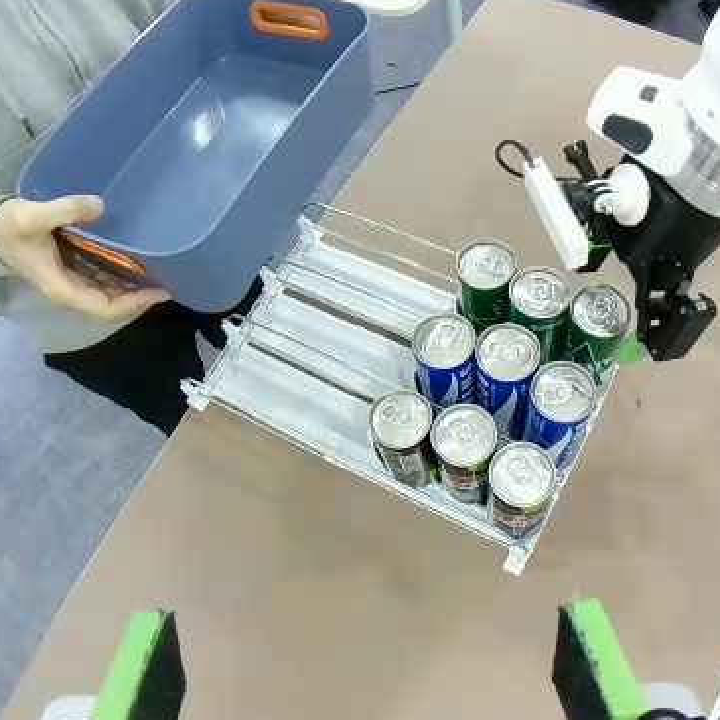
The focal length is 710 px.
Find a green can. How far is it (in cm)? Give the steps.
Pixel: (539, 294)
Edge pixels: (509, 314), (567, 314)
Apparent size = 567 - 509 = 58 px
Actual size ≈ 4.8 cm
Depth = focal length · actual size / apparent size = 710 · 4.8 / 58 = 58.8 cm
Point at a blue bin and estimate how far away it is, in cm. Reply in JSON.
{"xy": [212, 131], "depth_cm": 60.5}
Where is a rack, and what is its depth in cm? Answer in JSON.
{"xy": [320, 348], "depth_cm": 73.2}
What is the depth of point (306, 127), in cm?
49.9
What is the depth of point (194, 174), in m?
0.586
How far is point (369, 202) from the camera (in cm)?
80.4
